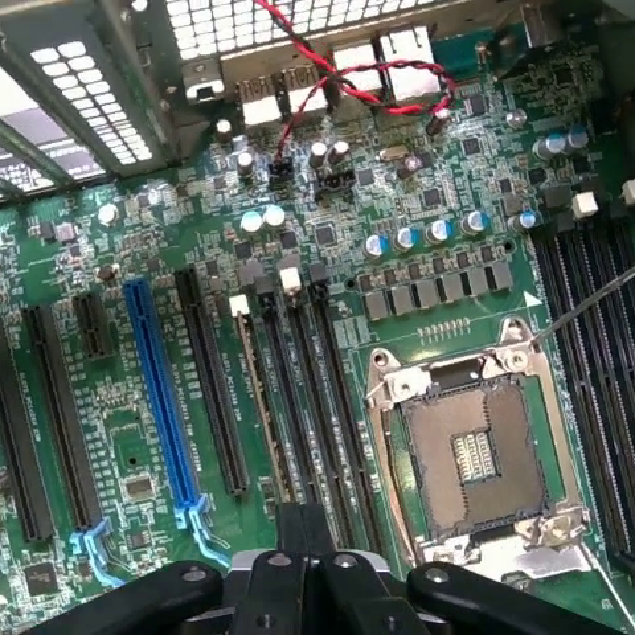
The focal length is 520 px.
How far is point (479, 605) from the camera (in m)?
0.082
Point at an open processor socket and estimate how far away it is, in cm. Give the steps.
Location: (475, 457)
Edge pixels: (384, 481), (567, 438)
Size in the image = √((567 - 384)² + (481 - 438)²) = 188 px
Actual size ≈ 7.7 cm
Distance from the camera = focal length × actual size / size in the image = 520 × 7.7 / 188 = 21.3 cm
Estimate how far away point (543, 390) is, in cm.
21.1
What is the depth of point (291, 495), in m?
0.209
